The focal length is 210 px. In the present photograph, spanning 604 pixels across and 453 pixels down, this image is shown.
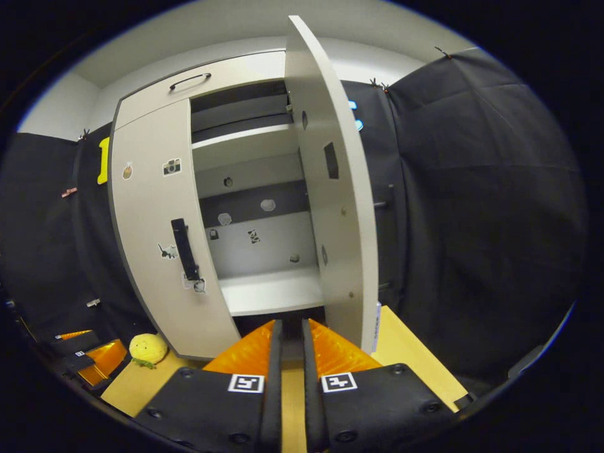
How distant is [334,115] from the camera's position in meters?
0.146

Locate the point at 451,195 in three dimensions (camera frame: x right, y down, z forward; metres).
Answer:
(0.640, -0.154, 0.678)

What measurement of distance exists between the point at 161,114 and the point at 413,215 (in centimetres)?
107.8

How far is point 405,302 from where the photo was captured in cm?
98.4

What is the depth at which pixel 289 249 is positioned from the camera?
2.292ft

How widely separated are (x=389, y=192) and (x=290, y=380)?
0.988 meters

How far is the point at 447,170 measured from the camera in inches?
26.32

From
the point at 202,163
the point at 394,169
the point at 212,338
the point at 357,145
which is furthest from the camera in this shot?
the point at 394,169

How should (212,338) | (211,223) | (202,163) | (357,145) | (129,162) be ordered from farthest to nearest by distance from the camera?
(211,223) → (202,163) → (212,338) → (129,162) → (357,145)

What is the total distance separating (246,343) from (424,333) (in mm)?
1204

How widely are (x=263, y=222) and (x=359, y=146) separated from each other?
562mm

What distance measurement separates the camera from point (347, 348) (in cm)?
8.8

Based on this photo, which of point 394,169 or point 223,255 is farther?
point 394,169

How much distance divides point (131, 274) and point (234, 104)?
23.71 inches

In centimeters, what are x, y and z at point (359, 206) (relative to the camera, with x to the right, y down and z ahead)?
(4.5, -1.8, 15.1)

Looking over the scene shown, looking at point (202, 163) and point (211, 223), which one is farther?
point (211, 223)

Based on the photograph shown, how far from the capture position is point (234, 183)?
64.5 centimetres

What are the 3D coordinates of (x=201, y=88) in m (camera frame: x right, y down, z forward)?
(-0.238, -0.392, 0.336)

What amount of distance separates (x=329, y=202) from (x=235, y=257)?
0.550m

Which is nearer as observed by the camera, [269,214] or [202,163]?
[202,163]

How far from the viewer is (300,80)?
0.215 meters

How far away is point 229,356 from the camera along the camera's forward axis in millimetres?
78

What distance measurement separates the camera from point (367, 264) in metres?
0.159
